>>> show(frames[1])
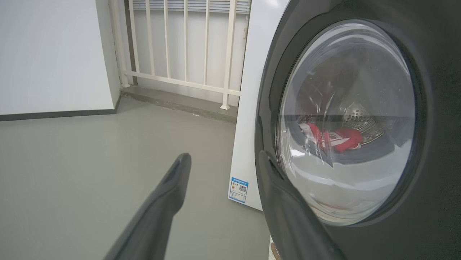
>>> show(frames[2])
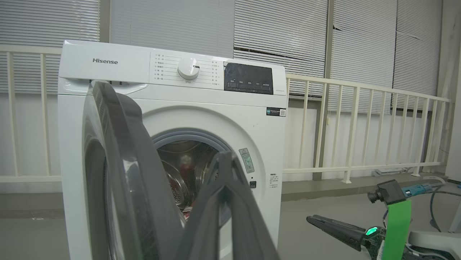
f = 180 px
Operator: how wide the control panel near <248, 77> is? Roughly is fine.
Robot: 8 centimeters
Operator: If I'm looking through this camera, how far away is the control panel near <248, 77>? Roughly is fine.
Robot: 49 centimeters
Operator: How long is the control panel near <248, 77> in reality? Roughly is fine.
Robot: 14 centimeters
